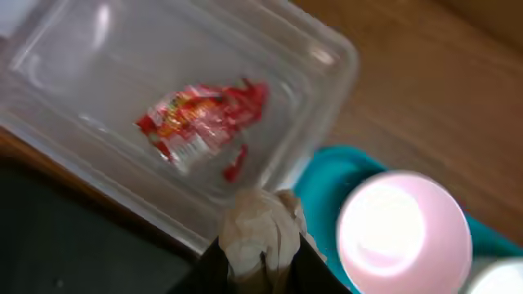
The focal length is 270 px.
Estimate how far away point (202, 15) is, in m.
0.298
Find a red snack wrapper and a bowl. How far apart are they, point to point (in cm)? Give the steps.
Red snack wrapper: pixel (193, 122), depth ≈ 26.9 cm
Bowl: pixel (404, 240), depth ≈ 27.0 cm
Offset across the image ≈ 24.7 cm
Depth offset = 27.0 - 26.9 = 0.1 cm
Distance = sqrt(offset across the image^2 + depth offset^2) = sqrt(24.7^2 + 0.1^2) = 24.7 cm
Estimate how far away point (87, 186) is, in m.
0.282
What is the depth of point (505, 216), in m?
0.284
